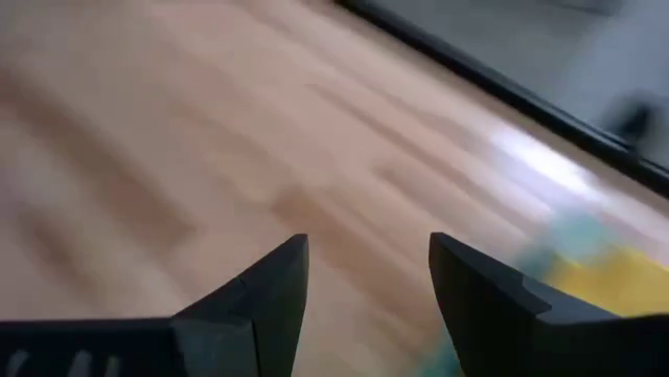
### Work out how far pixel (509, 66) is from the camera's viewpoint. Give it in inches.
17.7 in

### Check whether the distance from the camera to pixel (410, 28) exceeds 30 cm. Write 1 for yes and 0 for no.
1

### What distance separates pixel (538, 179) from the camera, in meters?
0.343 m

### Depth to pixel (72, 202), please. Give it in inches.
10.3 in

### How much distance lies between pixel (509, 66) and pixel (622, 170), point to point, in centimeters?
18.4 cm

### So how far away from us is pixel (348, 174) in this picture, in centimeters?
31.3 cm

